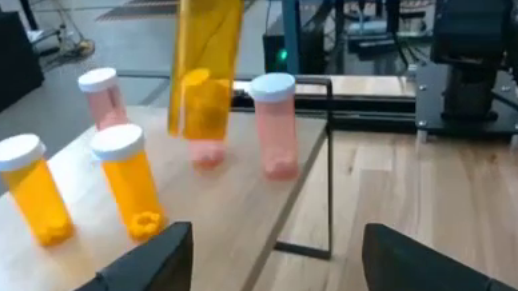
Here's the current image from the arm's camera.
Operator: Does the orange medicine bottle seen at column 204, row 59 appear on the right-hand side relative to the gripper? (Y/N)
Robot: N.
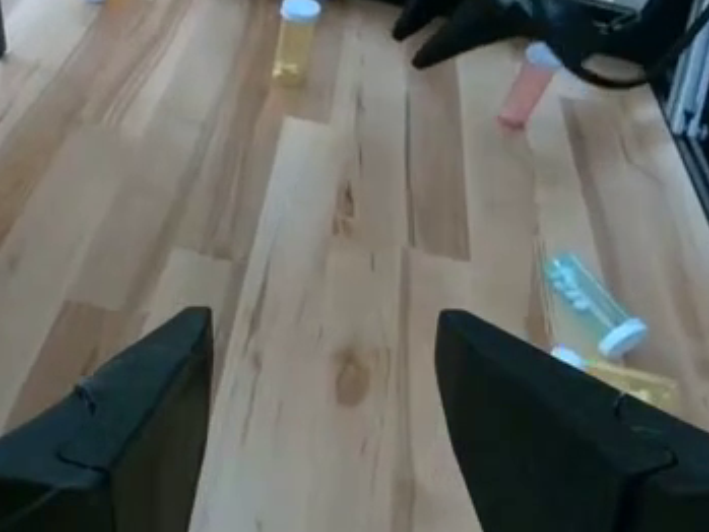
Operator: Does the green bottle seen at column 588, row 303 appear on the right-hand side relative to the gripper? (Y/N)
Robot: Y.
